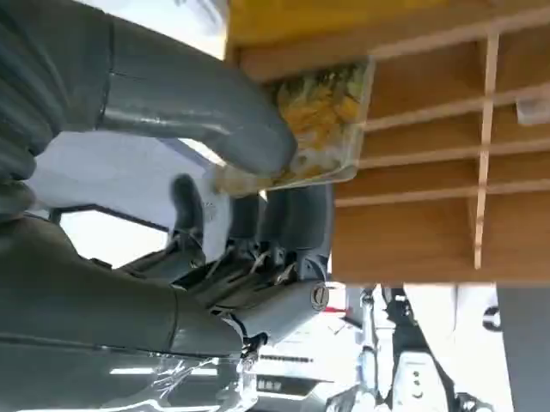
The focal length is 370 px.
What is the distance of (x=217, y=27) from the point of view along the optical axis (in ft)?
0.608

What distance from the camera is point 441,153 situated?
167 millimetres

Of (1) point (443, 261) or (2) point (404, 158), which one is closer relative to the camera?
(2) point (404, 158)

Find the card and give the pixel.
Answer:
(317, 129)

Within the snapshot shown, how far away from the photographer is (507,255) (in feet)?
0.753

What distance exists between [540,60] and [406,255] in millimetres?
147

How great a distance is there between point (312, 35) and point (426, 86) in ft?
0.172

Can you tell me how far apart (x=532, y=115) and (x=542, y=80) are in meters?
0.024

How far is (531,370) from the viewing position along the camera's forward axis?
0.294 metres

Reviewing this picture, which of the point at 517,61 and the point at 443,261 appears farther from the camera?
the point at 443,261

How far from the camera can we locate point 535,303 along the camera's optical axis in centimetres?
31.0

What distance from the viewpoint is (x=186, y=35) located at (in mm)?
194

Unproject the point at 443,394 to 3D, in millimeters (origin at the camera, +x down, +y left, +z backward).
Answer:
(980, -876, -1870)

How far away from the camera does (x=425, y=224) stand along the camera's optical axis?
25.4cm

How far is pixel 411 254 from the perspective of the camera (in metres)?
0.252

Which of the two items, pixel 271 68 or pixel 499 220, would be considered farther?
pixel 499 220

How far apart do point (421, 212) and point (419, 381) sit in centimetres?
203.8

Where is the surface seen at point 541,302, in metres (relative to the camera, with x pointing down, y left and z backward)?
(0.084, -0.231, -0.309)
